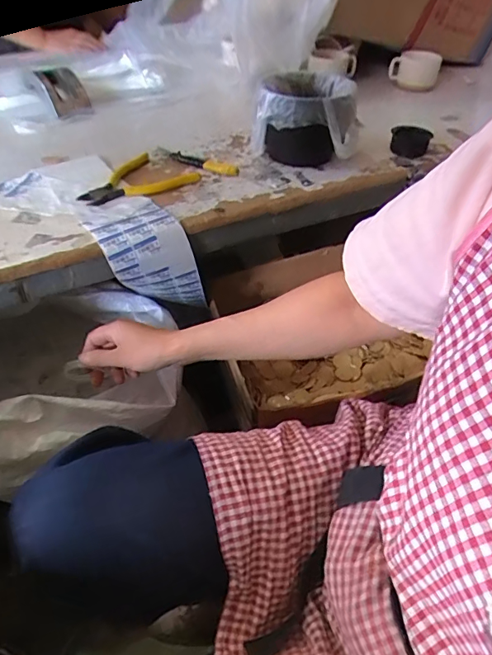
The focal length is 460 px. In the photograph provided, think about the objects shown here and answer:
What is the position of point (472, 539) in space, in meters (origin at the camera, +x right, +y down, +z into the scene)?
(0.114, 0.107, 0.234)

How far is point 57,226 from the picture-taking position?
59.7 centimetres

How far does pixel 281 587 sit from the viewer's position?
420 mm

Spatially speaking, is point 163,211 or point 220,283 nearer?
point 163,211

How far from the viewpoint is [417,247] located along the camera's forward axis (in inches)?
13.16

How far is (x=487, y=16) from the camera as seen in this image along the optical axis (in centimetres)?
114.1

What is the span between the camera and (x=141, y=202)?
642mm

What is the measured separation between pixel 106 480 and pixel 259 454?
143 millimetres

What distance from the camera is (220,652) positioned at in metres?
0.407

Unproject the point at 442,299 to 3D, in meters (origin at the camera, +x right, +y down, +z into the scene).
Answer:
(0.141, -0.021, 0.335)

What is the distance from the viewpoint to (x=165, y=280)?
0.645 meters

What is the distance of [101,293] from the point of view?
2.403ft

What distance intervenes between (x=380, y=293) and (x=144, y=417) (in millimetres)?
374

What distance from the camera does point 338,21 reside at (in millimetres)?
1020

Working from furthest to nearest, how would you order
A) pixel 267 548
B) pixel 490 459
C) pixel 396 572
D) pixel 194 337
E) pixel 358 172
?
pixel 358 172
pixel 194 337
pixel 267 548
pixel 396 572
pixel 490 459

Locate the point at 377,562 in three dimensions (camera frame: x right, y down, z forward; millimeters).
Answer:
(102, 182, 361)

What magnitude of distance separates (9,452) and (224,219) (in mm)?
405

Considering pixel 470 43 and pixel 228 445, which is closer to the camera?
pixel 228 445

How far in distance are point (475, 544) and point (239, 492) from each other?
8.58 inches

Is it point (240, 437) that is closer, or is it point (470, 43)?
point (240, 437)

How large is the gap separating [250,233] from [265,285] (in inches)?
7.44

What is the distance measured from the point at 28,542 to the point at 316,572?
0.256 meters

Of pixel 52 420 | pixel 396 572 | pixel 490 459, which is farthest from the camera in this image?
pixel 52 420
